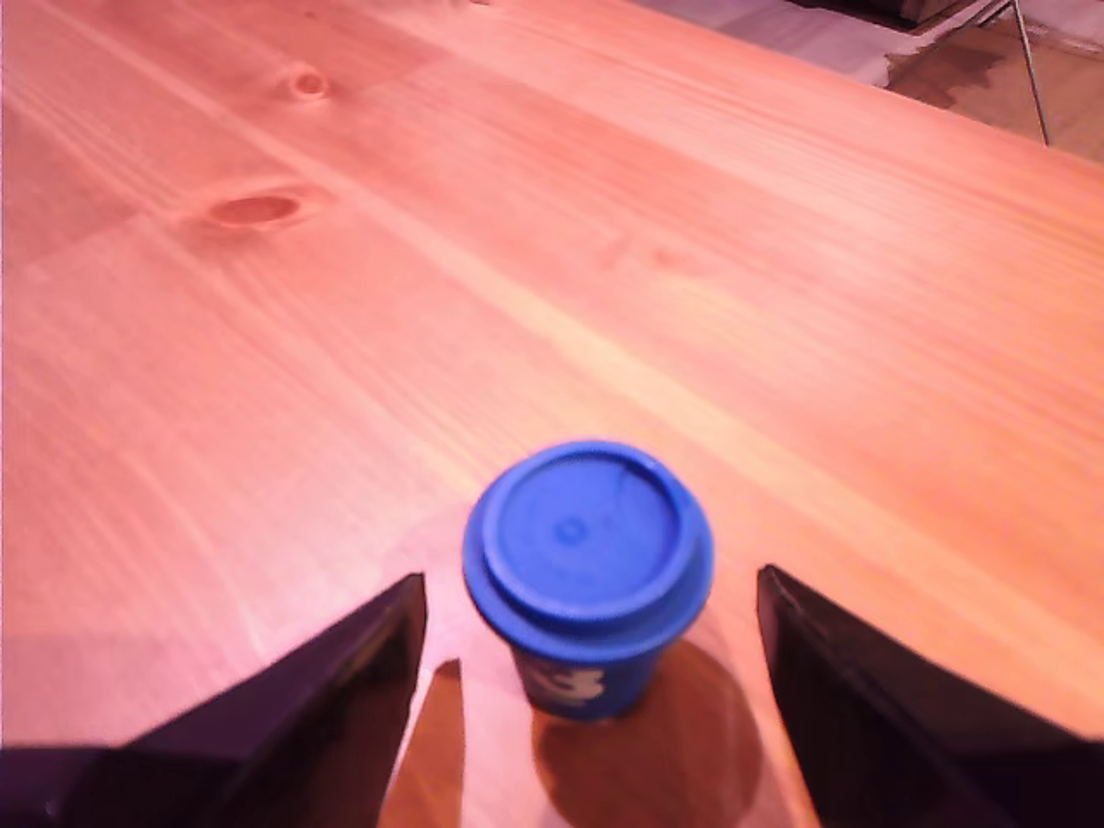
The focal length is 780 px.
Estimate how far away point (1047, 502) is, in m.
0.16
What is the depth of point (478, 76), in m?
0.30
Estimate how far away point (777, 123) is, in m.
0.27
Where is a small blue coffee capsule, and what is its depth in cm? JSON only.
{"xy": [587, 578], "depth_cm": 10.4}
